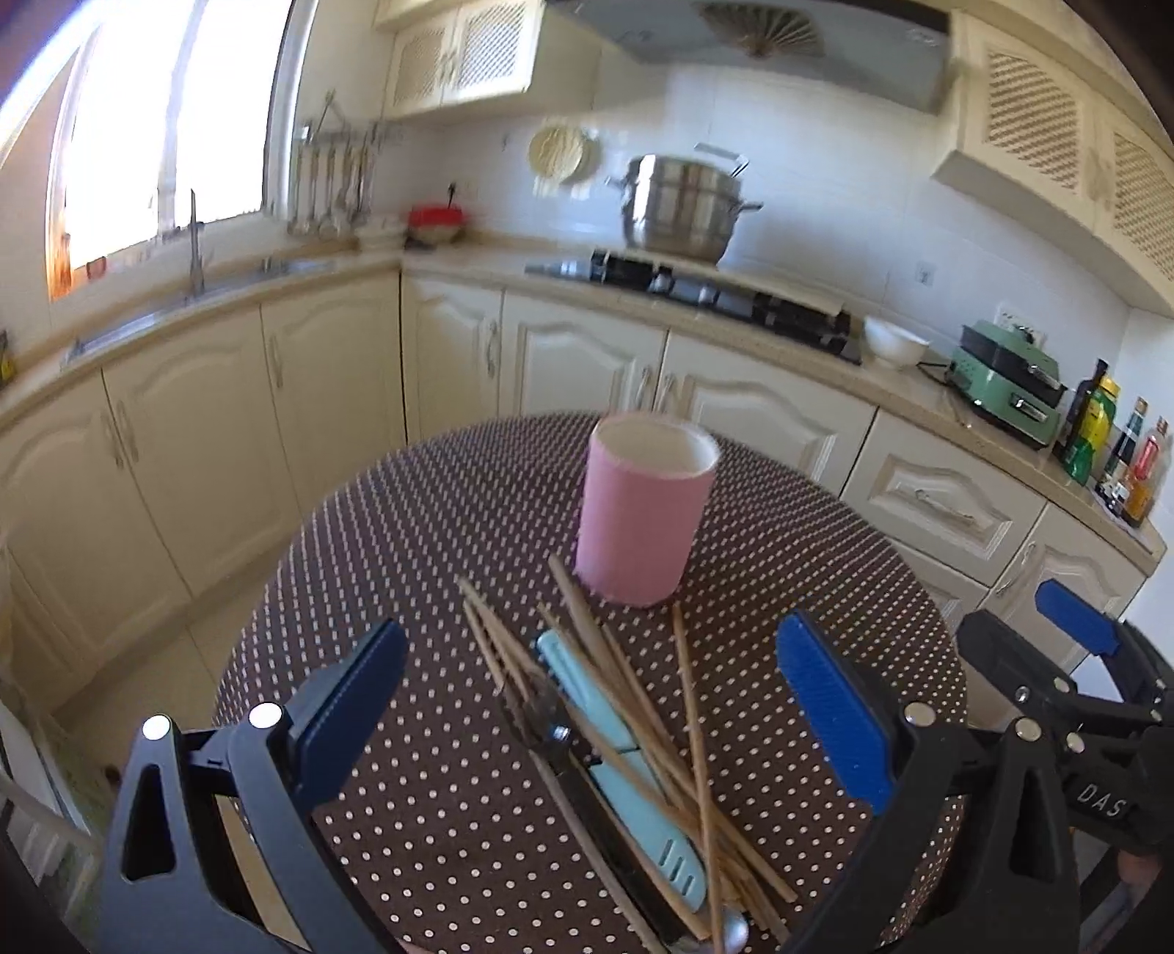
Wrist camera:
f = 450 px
### I want to know how far the brown polka-dot cloth at <446, 826> is from the camera. Tell me briefly.
The brown polka-dot cloth at <446, 826> sits 173 mm from the camera.

### Estimate depth: the wooden chopstick at <679, 617>. Tell me briefly.
The camera sees the wooden chopstick at <679, 617> at a depth of 311 mm.

### What is the longest dimension of the pink cup at <629, 472>? Tell me briefly.
Along its longest axis, the pink cup at <629, 472> measures 140 mm.

